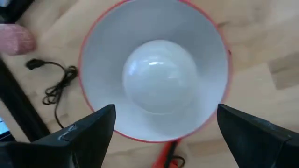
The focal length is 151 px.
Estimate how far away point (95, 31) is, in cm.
11.3
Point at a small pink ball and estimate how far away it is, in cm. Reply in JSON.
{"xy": [17, 38], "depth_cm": 30.7}
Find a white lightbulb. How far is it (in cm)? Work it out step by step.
Pixel: (159, 76)
Edges: (152, 113), (167, 40)
Apparent size = √((167 − 152)² + (113 − 40)²) = 75 px
Actual size ≈ 5.8 cm
Distance = focal length × actual size / apparent size = 151 × 5.8 / 75 = 11.7 cm
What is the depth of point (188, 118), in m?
0.13
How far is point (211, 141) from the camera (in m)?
0.27
